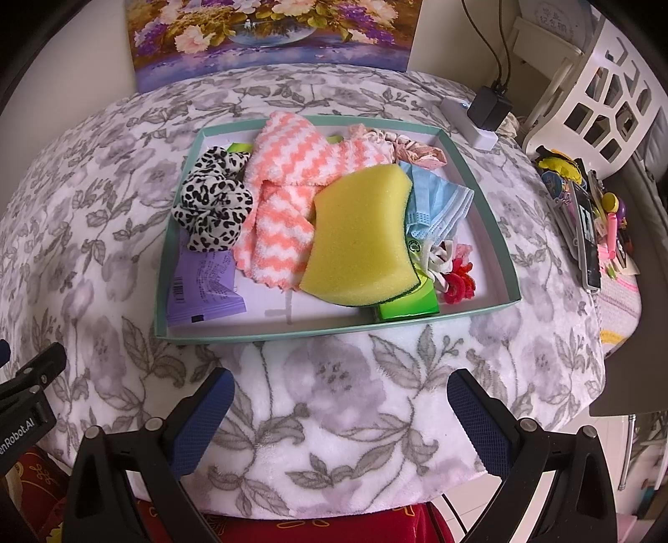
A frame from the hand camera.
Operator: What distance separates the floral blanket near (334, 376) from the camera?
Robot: ~17.3 cm
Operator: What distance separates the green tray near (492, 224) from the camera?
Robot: ~21.0 cm
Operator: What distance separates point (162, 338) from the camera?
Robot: ~13.9 cm
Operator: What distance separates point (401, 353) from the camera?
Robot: ~18.4 cm
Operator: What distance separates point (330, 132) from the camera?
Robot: ~25.0 cm
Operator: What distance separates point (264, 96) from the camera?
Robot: ~28.4 cm
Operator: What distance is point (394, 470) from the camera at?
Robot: ~15.0 cm
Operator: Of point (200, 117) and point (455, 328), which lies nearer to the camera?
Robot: point (455, 328)
